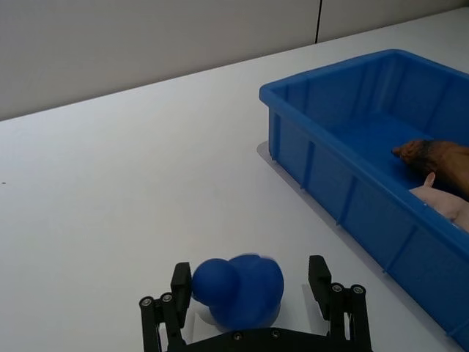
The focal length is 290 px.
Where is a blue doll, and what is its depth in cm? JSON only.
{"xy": [240, 290], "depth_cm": 15.1}
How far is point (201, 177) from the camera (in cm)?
26.9
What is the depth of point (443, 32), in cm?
53.7
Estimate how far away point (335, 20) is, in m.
0.52
